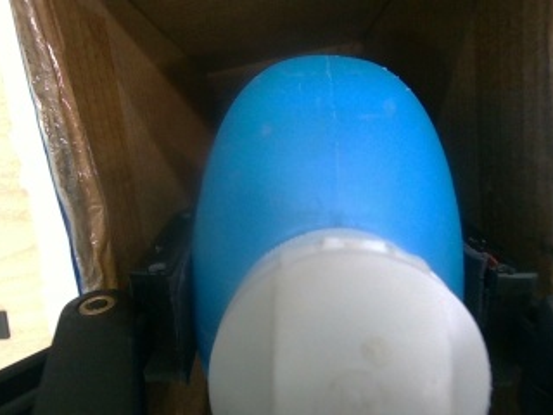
**Question:** Give the depth of the spot at 308,90 relative to the camera. Measure in centimeters. Return JSON.
**Answer:** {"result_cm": 7.0}

**Question:** In this picture, how far from the camera is the spot at 260,89 (centimeters)? Return JSON.
**Answer:** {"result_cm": 7.4}

**Question:** From where the camera is, is the spot at 161,54 the more distant one compared to the spot at 382,315? Return JSON.
**Answer:** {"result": true}

**Question:** dist the spot at 431,251 to the spot at 308,90 (centimeters)? Return JSON.
**Answer:** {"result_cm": 3.7}

**Question:** What is the Euclidean distance between the spot at 161,54 and the spot at 382,315 (centimeters)? Return JSON.
**Answer:** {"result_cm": 12.1}

**Question:** Is the spot at 52,210 farther from the camera than the spot at 266,132, or is it the other way around? Return JSON.
**Answer:** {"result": "spot at 52,210"}

**Question:** In this picture, how far from the camera is the spot at 431,251 (centimeters)? Return JSON.
**Answer:** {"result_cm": 6.8}

